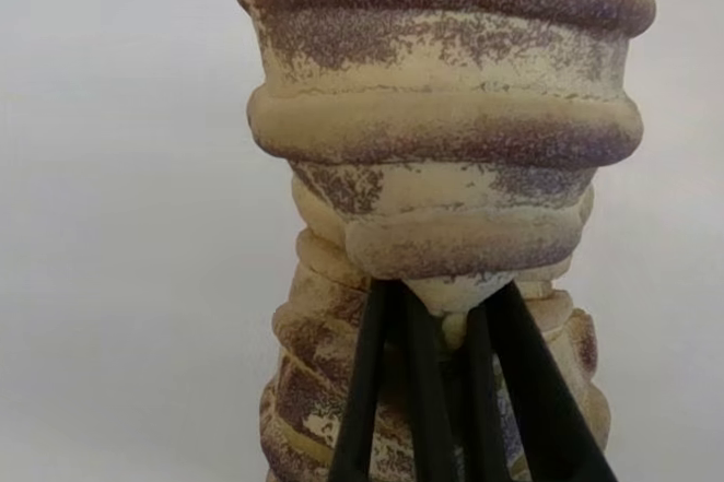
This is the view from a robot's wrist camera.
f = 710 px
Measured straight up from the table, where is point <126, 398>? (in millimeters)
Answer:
0 mm
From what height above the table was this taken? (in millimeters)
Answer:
233 mm
